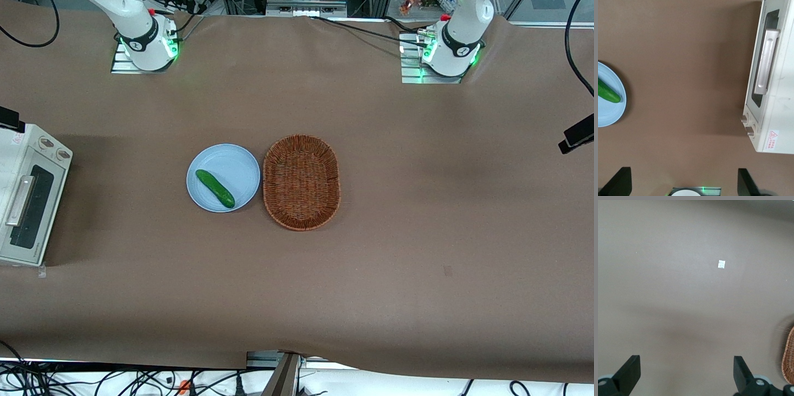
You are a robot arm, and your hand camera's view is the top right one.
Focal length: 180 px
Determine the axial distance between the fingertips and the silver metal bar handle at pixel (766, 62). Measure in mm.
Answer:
234 millimetres in the pointing direction.
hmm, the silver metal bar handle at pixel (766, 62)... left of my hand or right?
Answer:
I'd say right.
